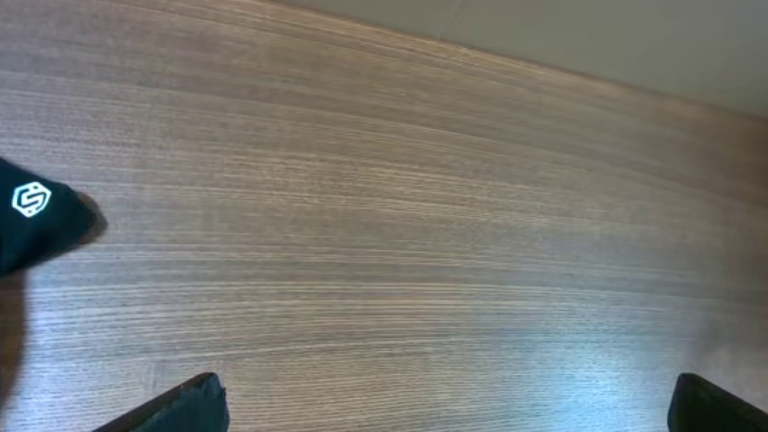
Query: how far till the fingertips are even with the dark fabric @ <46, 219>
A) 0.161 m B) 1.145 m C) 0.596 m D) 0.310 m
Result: A
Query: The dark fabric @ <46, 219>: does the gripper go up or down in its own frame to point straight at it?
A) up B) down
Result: B
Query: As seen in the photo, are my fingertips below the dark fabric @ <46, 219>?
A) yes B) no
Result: A
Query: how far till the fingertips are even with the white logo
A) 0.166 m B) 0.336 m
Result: A
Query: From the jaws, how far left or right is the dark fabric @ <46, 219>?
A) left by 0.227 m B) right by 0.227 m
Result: A
